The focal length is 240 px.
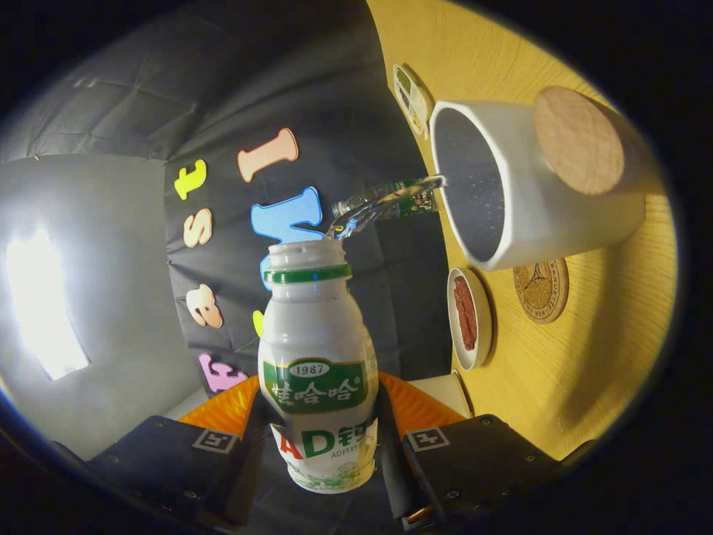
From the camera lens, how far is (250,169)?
32.60 inches

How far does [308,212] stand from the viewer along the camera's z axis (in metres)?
0.797

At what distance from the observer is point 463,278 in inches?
13.18

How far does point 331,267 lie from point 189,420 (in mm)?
96

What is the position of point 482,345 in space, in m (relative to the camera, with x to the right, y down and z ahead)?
(0.157, 0.104, 0.255)

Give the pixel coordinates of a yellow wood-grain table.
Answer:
[587,357]

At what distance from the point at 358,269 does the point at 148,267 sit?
4.107 feet

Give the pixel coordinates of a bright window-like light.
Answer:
[41,305]

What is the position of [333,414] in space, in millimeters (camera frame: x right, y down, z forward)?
(-8, 73, 87)

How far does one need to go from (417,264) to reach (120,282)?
151.0 cm

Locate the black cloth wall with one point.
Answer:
(260, 89)

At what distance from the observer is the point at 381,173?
0.722m

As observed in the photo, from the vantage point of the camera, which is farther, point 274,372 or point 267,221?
point 267,221

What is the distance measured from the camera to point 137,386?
2.854 feet

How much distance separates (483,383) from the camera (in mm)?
292

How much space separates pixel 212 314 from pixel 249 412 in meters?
1.089

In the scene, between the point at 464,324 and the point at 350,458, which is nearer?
the point at 350,458

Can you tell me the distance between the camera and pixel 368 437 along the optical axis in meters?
0.100

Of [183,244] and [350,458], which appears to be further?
[183,244]

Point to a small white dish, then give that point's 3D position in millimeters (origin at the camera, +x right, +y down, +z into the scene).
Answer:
(470, 319), at (166, 83, 316)

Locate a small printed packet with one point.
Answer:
[412, 99]

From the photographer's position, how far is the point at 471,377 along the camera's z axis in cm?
34.9
